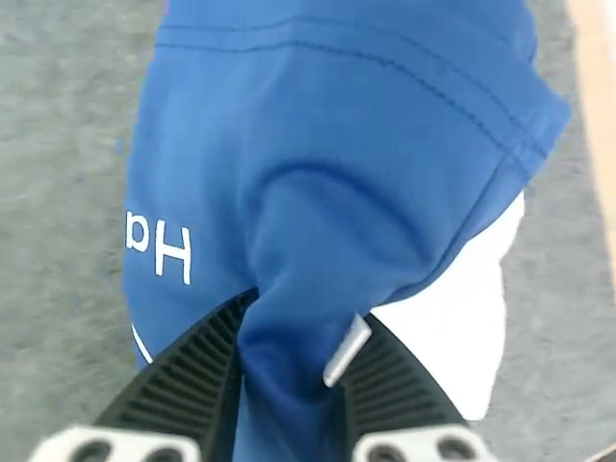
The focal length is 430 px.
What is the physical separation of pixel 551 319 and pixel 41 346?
1.043 ft

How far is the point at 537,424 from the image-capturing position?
1.015ft

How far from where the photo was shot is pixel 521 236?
296 mm

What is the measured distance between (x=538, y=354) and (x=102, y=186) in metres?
0.299

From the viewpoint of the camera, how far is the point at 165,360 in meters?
0.096

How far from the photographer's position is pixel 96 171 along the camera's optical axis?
0.224m

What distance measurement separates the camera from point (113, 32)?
0.732 ft

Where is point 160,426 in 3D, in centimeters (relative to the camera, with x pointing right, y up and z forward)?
(-2.9, -3.6, 8.0)

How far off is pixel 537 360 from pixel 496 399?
0.042m

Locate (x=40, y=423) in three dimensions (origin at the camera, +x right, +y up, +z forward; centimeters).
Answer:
(-14.3, -9.9, 22.3)

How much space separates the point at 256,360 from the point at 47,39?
207mm

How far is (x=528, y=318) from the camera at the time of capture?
0.302 m

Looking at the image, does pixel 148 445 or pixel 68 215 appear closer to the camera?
pixel 148 445

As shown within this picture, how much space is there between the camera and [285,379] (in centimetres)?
10.3

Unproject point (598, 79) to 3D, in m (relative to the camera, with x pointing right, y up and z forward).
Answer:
(0.198, 0.108, 0.307)

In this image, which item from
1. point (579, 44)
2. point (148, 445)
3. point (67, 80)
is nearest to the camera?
point (148, 445)

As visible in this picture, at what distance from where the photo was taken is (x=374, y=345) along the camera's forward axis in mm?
103

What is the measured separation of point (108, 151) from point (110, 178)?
14 millimetres

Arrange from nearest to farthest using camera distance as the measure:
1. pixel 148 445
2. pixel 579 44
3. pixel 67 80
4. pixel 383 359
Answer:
pixel 148 445 → pixel 383 359 → pixel 67 80 → pixel 579 44

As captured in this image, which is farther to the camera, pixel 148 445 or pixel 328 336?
pixel 328 336

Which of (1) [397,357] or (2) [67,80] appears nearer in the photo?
(1) [397,357]

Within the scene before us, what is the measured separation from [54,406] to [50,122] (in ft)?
0.477

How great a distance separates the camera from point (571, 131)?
0.303 metres
